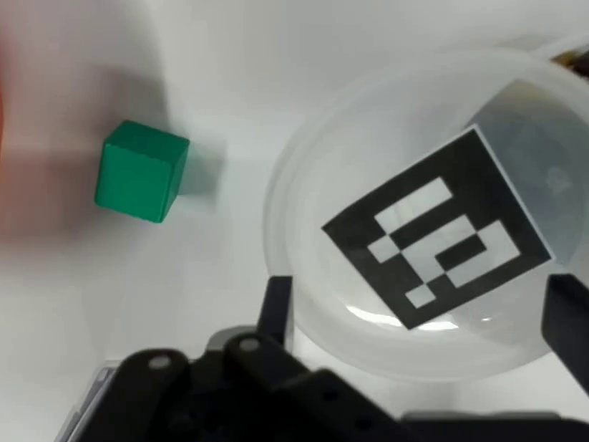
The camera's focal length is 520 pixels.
<question>Which lies at a shorter distance from the camera: pixel <374, 434> or pixel <180, 78>?
A) pixel <180, 78>
B) pixel <374, 434></question>
<answer>B) pixel <374, 434></answer>
<question>In terms of depth, which comes first from the camera: pixel <263, 118> or pixel <465, 316>?
A) pixel <263, 118>
B) pixel <465, 316></question>
<answer>B) pixel <465, 316></answer>
<question>Find the distance between pixel <66, 267> and the camera.
A) 11in
B) 5in</question>
<answer>A) 11in</answer>
<question>Estimate the camera's range to pixel <250, 255>.
A) 2in
B) 4in
C) 6in
D) 11in</question>
<answer>D) 11in</answer>
<question>I want to know how far pixel <141, 325> is from the camera.
A) 6in
B) 12in</question>
<answer>B) 12in</answer>
<question>Find the distance between pixel <250, 255> and pixel <66, 267>.
A) 8in
B) 4in</question>
<answer>B) 4in</answer>
